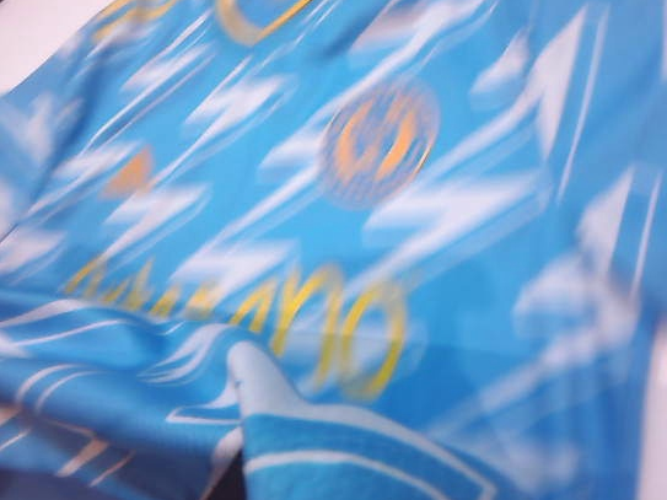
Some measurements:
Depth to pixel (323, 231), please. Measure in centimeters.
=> approx. 32.7 cm
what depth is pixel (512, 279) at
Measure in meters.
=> approx. 0.266 m
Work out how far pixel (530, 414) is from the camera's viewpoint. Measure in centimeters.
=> approx. 24.5 cm
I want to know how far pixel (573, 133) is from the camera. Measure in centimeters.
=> approx. 27.4 cm
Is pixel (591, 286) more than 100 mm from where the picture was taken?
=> yes
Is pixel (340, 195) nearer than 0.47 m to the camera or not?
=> yes
